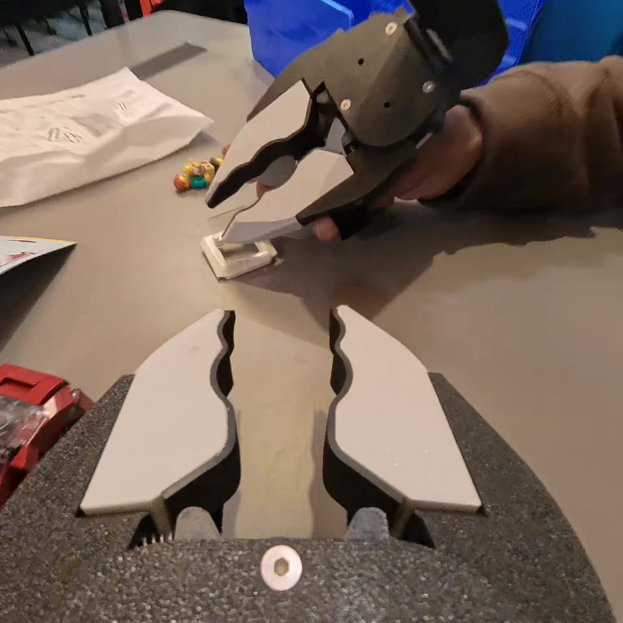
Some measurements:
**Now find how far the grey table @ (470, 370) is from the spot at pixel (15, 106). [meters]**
0.532 m.

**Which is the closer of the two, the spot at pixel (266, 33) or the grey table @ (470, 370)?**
The grey table @ (470, 370).

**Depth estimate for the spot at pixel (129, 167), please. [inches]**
12.5 in.

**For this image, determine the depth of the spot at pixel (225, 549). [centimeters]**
4.8 cm.

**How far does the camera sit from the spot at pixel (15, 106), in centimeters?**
37.4 cm.

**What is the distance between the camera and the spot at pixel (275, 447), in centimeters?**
17.3 cm.

